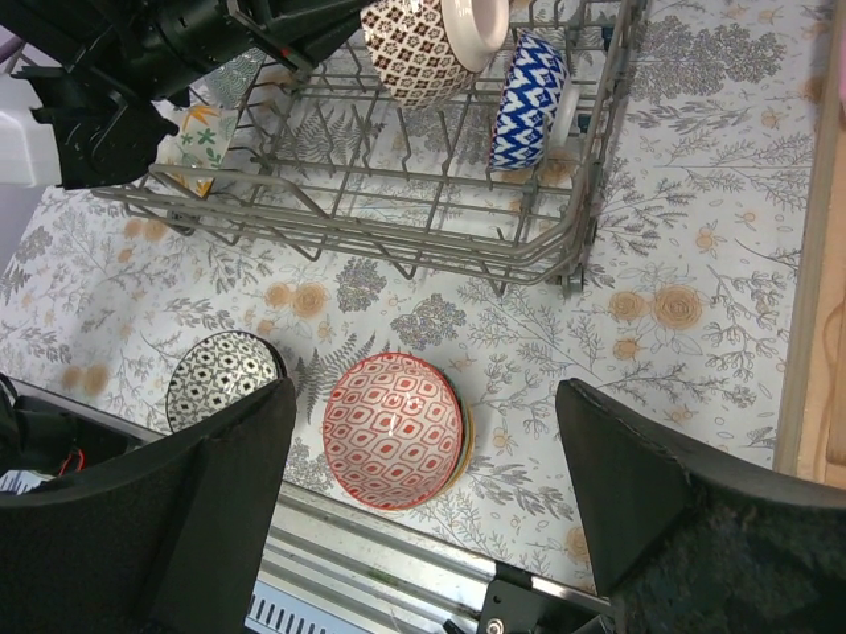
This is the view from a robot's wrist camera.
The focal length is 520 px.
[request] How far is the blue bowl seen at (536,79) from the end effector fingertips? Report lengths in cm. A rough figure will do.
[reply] 32 cm
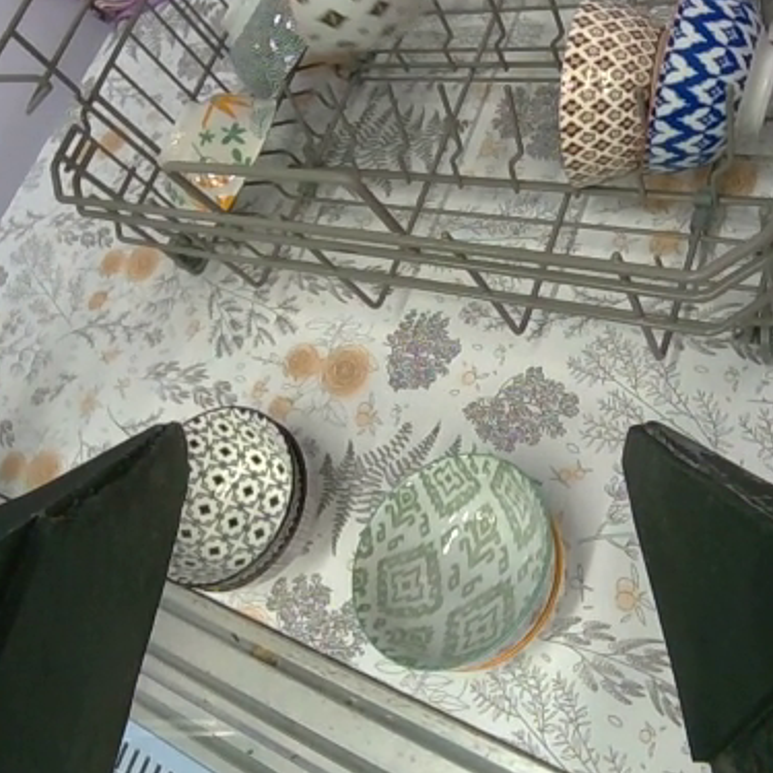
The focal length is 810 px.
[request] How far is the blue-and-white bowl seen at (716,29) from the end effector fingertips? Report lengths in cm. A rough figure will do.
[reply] 35 cm
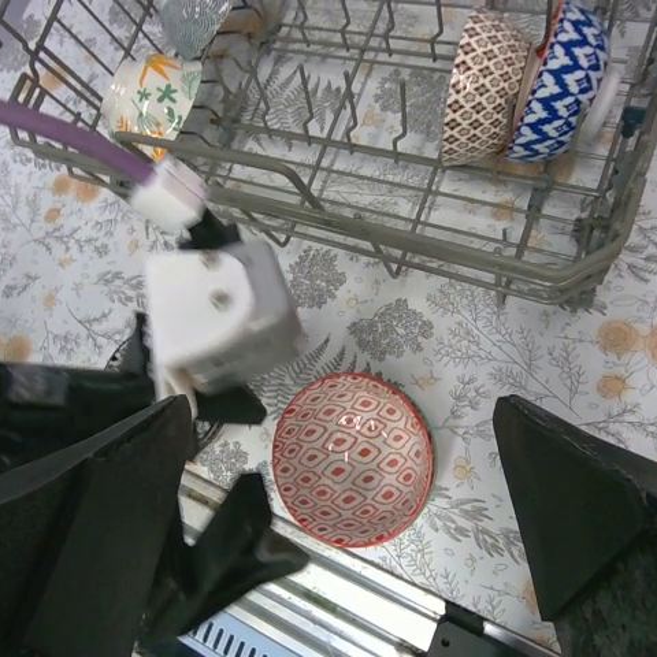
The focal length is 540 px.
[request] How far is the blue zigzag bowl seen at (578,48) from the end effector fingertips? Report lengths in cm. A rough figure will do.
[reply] 31 cm
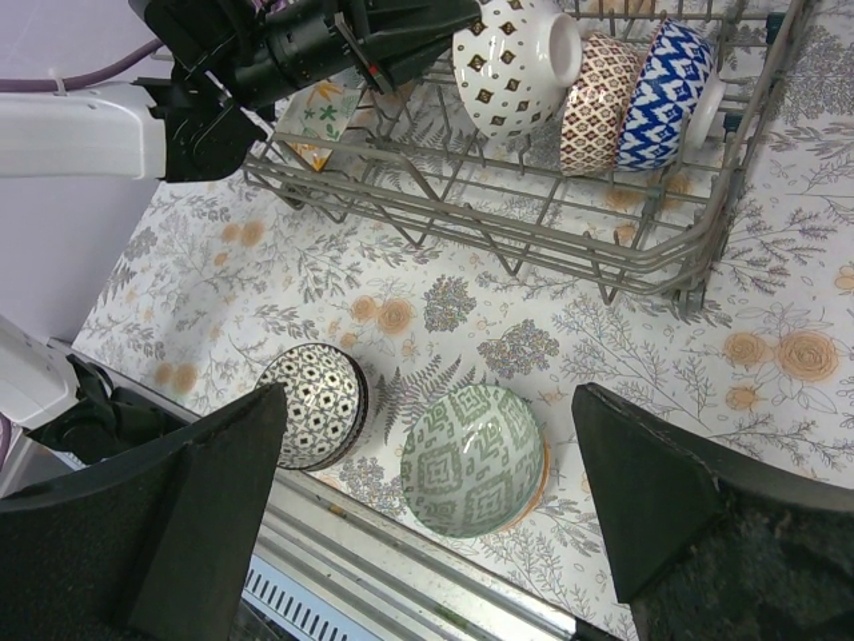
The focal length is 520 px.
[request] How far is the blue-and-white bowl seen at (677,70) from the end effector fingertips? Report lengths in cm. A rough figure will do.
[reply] 33 cm
